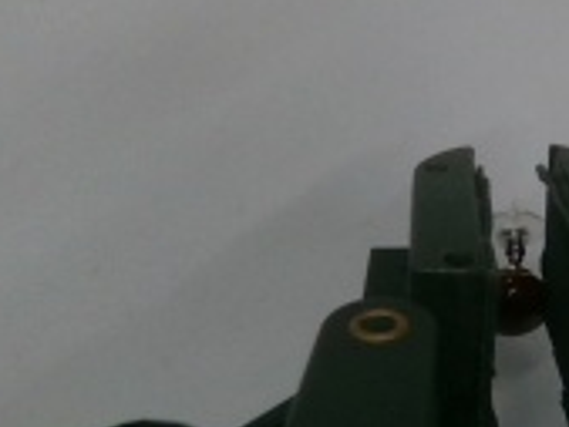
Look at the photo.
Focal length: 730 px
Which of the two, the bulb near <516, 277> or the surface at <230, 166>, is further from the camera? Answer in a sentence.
Of the bulb near <516, 277> and the surface at <230, 166>, the one with the larger depth is the surface at <230, 166>.
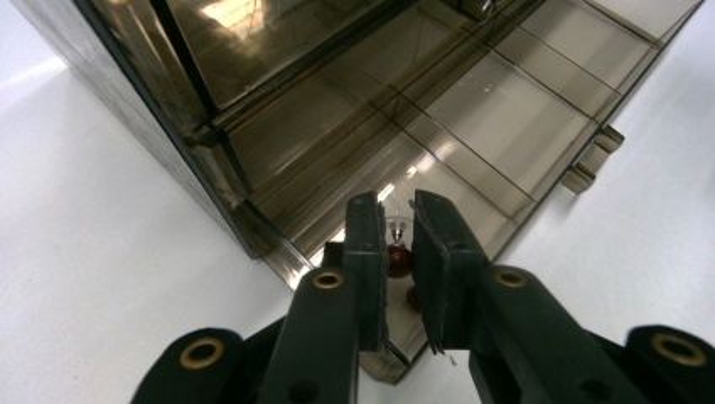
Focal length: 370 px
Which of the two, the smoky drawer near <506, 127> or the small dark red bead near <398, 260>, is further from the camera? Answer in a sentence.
Of the smoky drawer near <506, 127> and the small dark red bead near <398, 260>, the one with the larger depth is the smoky drawer.
